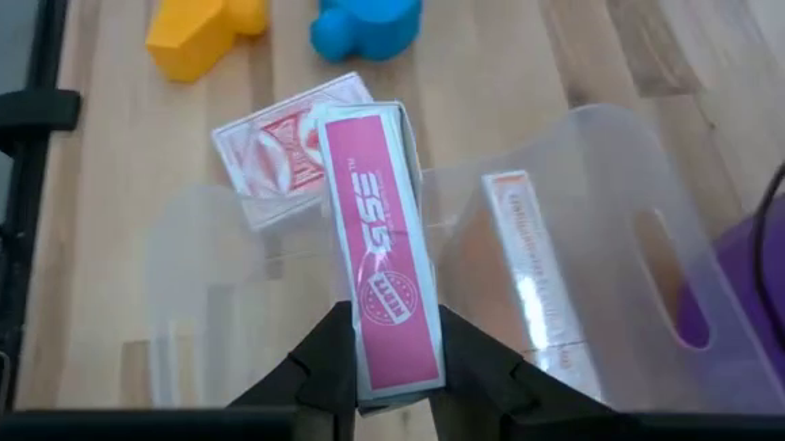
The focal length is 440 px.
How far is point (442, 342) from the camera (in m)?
0.086
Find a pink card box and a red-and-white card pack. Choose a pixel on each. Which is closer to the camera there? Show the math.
Pink card box: at (385, 272), depth ~ 8.9 cm
Red-and-white card pack: at (273, 136), depth ~ 24.3 cm
Compare the depths: 8.9 < 24.3
Answer: pink card box
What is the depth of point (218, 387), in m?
0.222
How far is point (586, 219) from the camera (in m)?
0.241
